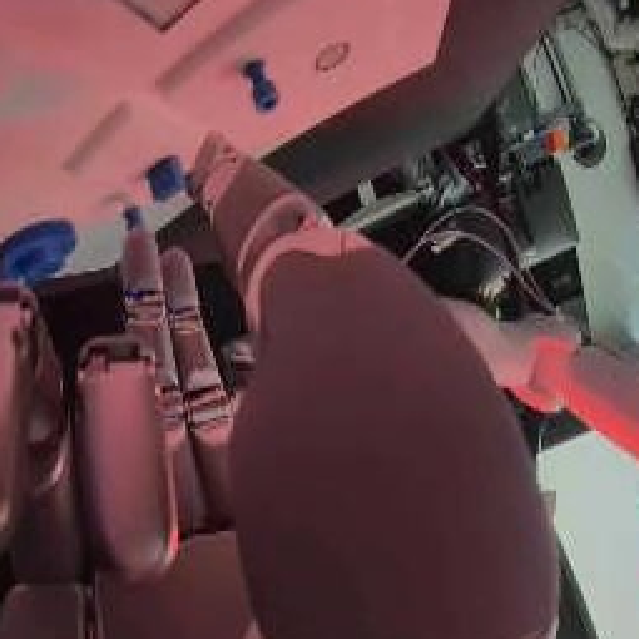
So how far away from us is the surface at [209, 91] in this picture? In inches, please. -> 6.0
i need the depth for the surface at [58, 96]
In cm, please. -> 9.9
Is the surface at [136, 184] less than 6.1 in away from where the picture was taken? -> Nope.
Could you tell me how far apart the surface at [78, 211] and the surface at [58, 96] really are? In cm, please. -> 11.1
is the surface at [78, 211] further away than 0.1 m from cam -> Yep.
